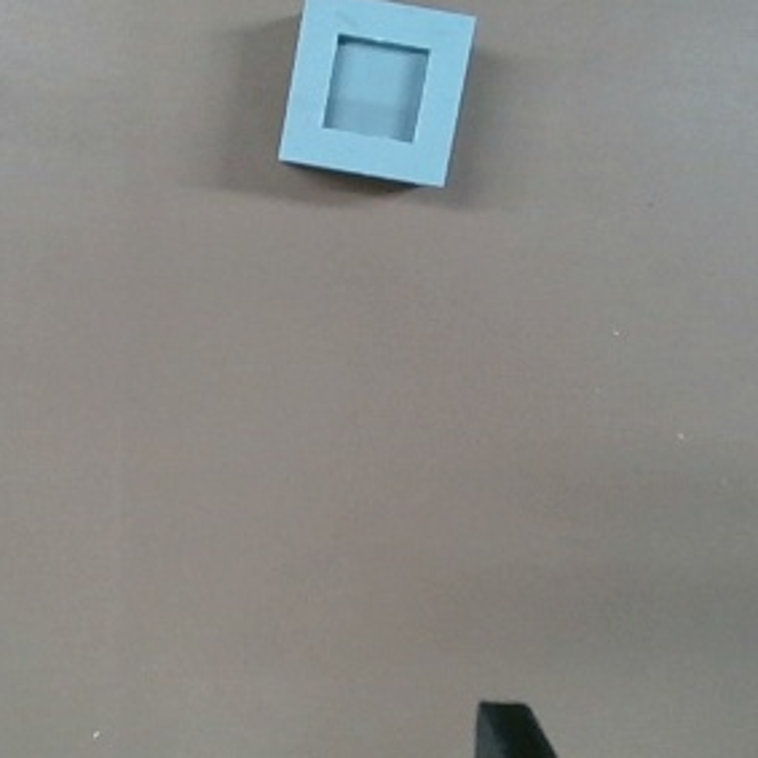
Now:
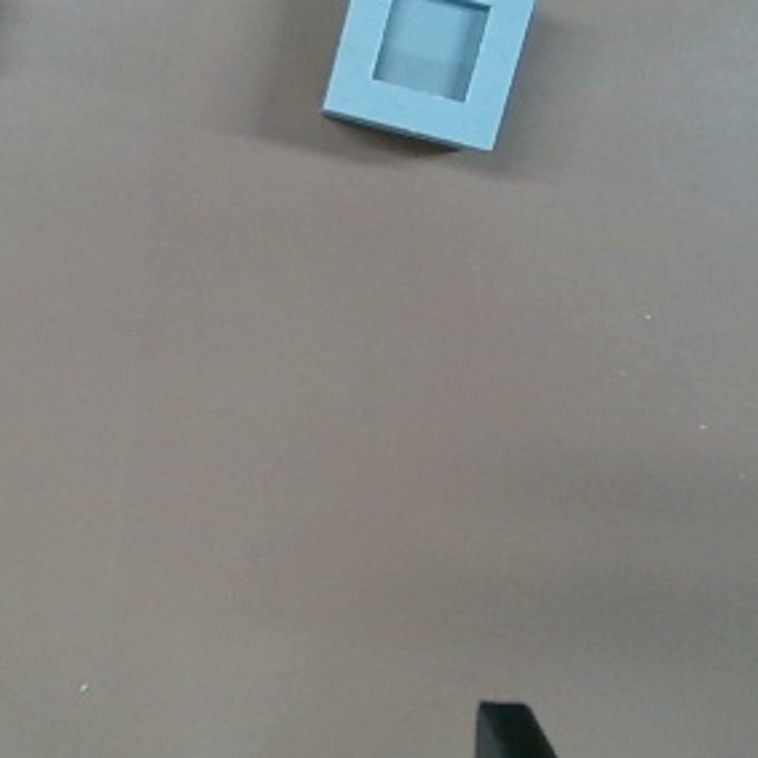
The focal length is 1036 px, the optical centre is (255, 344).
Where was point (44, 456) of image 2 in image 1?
[41, 511]
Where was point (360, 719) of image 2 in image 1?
[369, 747]
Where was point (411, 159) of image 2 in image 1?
[369, 198]
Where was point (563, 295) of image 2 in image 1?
[531, 318]
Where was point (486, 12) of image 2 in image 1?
[426, 55]
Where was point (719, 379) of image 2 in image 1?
[691, 387]
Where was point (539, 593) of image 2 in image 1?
[534, 611]
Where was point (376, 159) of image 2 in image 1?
[338, 201]
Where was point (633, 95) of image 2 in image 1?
[581, 120]
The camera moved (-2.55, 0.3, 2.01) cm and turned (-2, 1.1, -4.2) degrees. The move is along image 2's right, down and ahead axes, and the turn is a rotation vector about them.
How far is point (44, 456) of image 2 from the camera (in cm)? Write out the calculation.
Match in image 1: (41, 511)
Lens distortion: small
With the camera's turn undone = (41, 511) rotated by (2, -1.1, 4.2) degrees = (11, 458)
Shift in x = 11 - 44 = -33 px
Pixels from centre = 11 - 255 = -244 px
Depth = (focal length * move right - pixels from centre * move ahead) / shift = (1036 * (-2.55) - (-244) * 2.01) / (-33) = (-2641.8 - (-490.44)) / (-33) = -2151.36 / (-33) = 65.2 cm
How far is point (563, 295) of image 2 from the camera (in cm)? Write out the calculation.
Match in image 1: (531, 318)
Lens distortion: small
With the camera's turn undone = (531, 318) rotated by (2, -1.1, 4.2) degrees = (513, 302)
Shift in x = 513 - 563 = -50 px
Pixels from centre = 513 - 255 = 258 px
Depth = (focal length * move right - pixels from centre * move ahead) / shift = (1036 * (-2.55) - 258 * 2.01) / (-50) = (-2641.8 - 518.58) / (-50) = -3160.38 / (-50) = 63.2 cm
